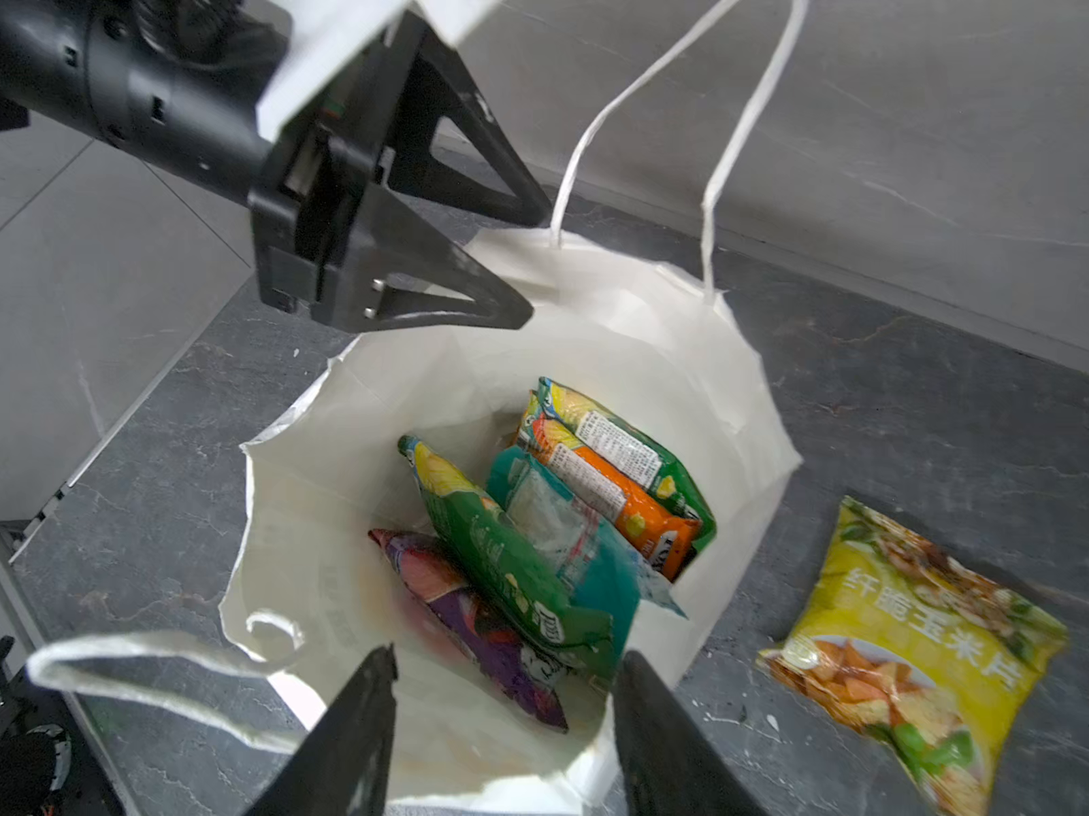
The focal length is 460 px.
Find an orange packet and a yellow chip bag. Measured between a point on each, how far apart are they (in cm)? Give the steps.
Orange packet: pixel (662, 534), depth ≈ 28.7 cm
Yellow chip bag: pixel (921, 650), depth ≈ 28.1 cm
Difference across the image ≈ 17.0 cm
Depth difference = 28.7 - 28.1 = 0.6 cm
Total distance = √(difference across the image² + depth difference²) = √(17.0² + 0.6²) = 17.0 cm
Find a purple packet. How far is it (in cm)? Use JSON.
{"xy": [521, 670], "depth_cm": 25.2}
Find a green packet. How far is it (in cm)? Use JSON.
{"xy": [503, 565], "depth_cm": 24.5}
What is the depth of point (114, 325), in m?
0.59
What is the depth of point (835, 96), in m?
0.34
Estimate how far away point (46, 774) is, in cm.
39.5
